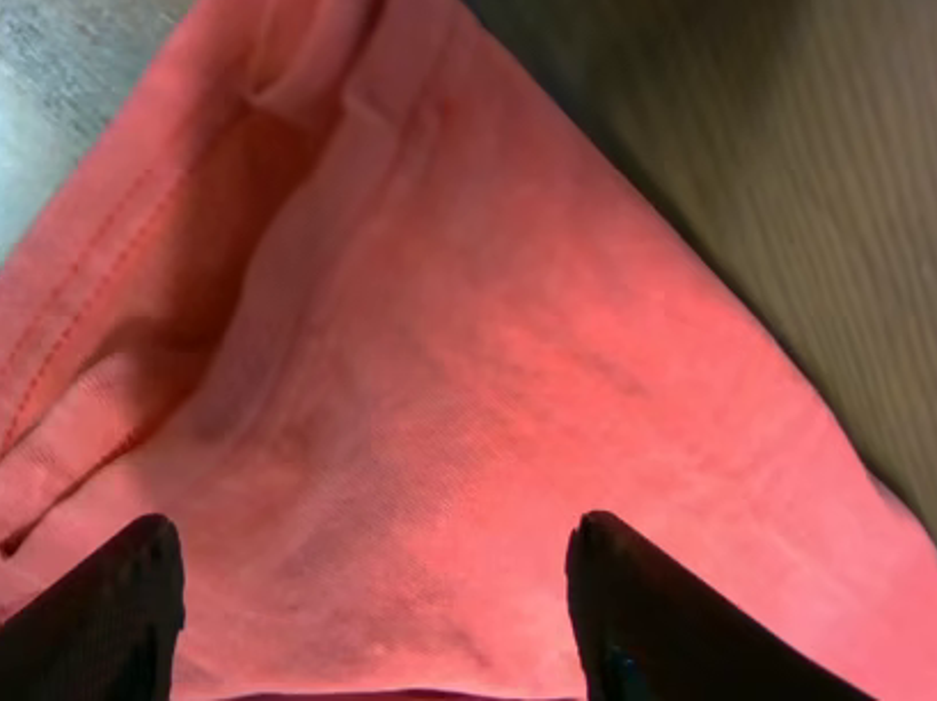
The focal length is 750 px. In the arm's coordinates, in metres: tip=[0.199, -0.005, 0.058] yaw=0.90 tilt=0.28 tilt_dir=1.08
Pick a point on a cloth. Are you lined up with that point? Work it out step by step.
Cloth: pixel (353, 337)
Going straight down, the gripper lands at: (281, 319)
Gap right in the image ~ 0.016 m
Gap up in the image ~ -0.006 m
Image right, in the arm's axes = (cos(yaw), sin(yaw)) = (cos(0.90), sin(0.90)) = (0.622, 0.783)
Image up, in the arm's axes = (-sin(yaw), cos(yaw)) = (-0.783, 0.622)
Move = gap right * image right + gap up * image up = 0.016 * (0.622, 0.783) + (-0.006) * (-0.783, 0.622) = (0.015, 0.009) m
New position = tip + move = (0.199, -0.005) + (0.015, 0.009) = (0.214, 0.004) m
Length of the move = sqrt(0.015**2 + 0.009**2) = 0.017 m
Lined up (within 0.02 m)? 0.017 < 0.02, so yes
